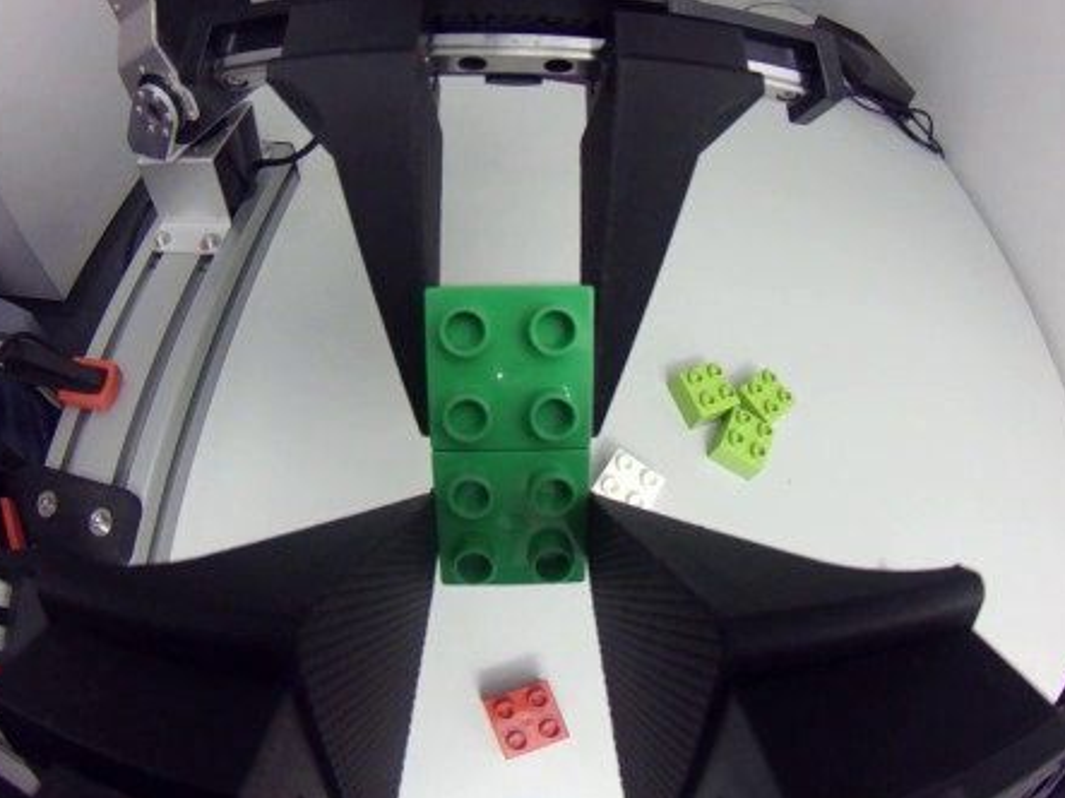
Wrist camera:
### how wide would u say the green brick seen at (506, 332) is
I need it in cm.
3.2 cm.

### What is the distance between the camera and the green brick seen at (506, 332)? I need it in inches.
4.2 in.

